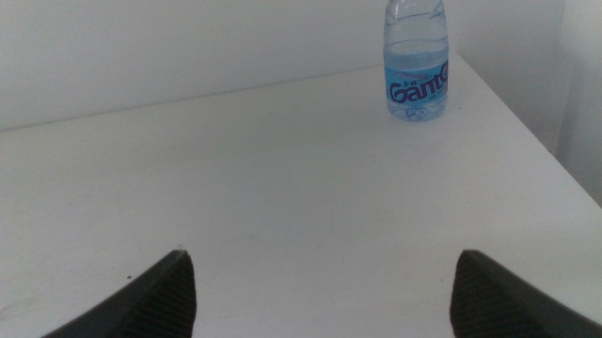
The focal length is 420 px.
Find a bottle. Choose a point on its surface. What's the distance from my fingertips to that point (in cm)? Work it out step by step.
Where the fingertips would meet: pixel (324, 281), depth ≈ 11.9 cm
Bottle: pixel (417, 45), depth ≈ 42.0 cm
Ahead = object depth - fingertip depth = 42.0 - 11.9 = 30.1 cm
Right of the fingertips ≈ 10.7 cm
Down from the fingertips ≈ -15.2 cm
Distance = √(ahead² + right² + down²) = √(30.1² + 10.7² + (-15.2)²) = 35.4 cm
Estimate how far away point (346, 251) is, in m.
0.33
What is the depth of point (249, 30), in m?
0.59
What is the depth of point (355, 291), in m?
0.29
